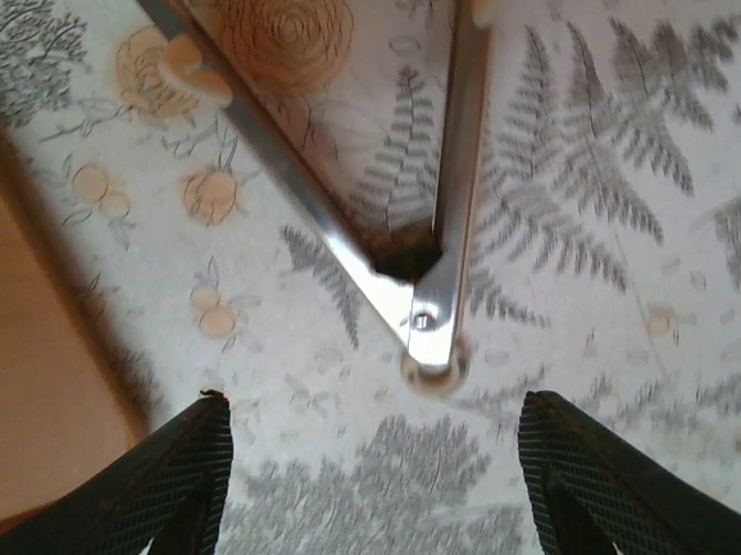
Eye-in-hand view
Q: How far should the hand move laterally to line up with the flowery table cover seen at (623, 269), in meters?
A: right by 0.085
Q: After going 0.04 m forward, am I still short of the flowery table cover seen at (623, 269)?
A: Yes
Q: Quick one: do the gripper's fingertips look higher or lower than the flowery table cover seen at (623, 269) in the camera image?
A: Lower
